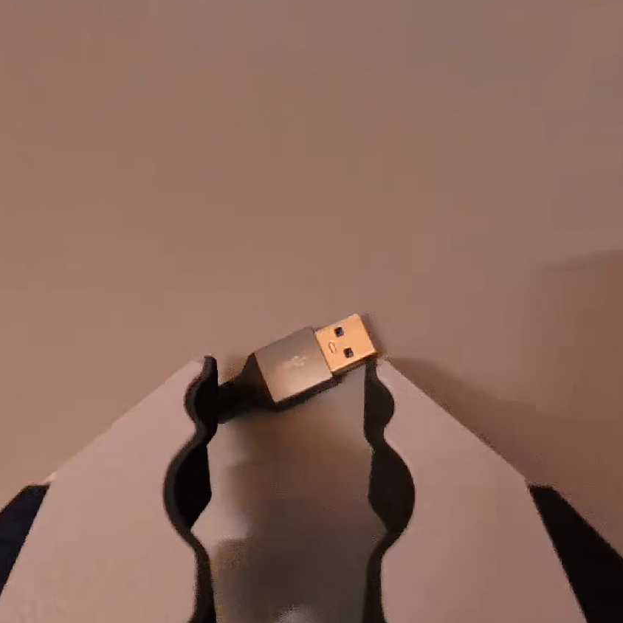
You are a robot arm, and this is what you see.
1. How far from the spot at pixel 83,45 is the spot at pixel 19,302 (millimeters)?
78 mm
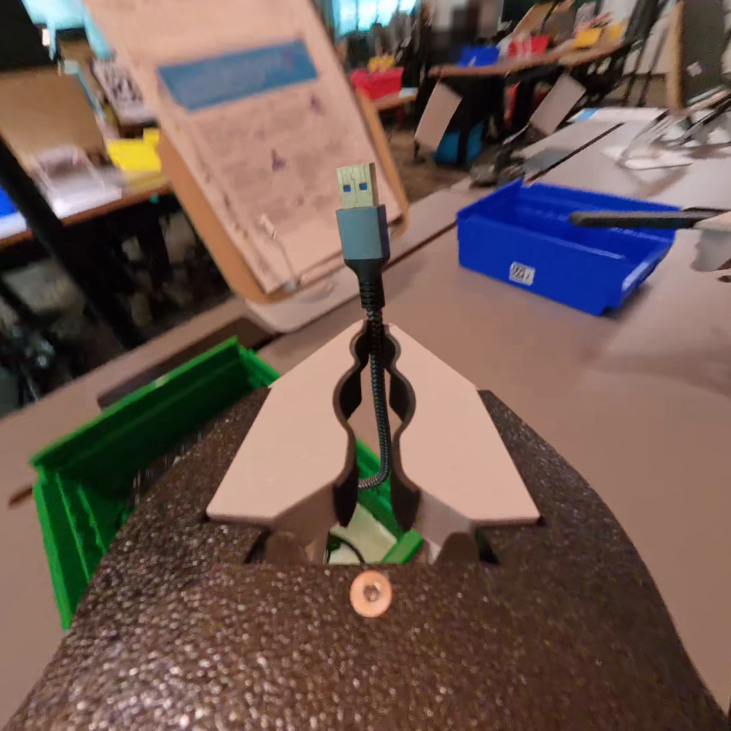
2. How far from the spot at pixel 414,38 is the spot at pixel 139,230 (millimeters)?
3471 mm
